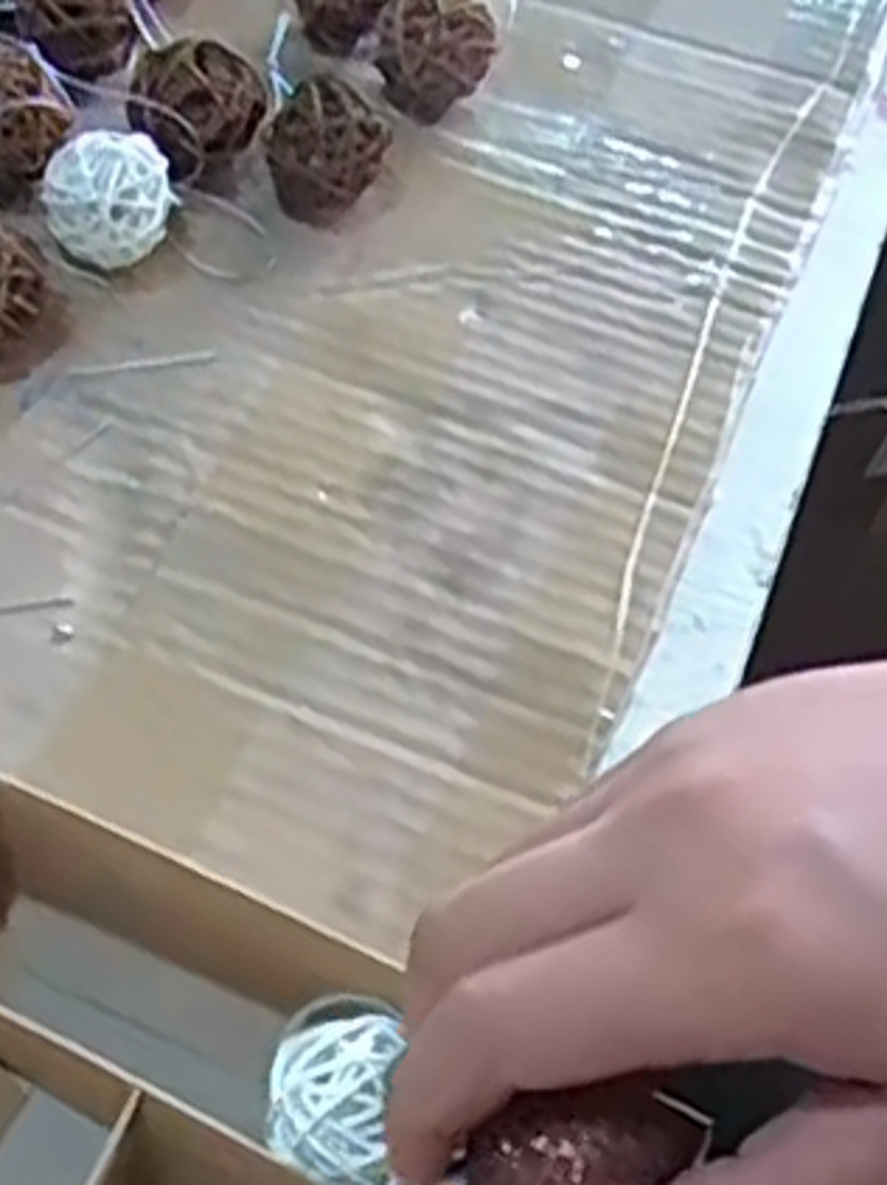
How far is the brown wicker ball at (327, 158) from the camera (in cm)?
46.5
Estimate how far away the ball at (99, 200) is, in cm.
44.8
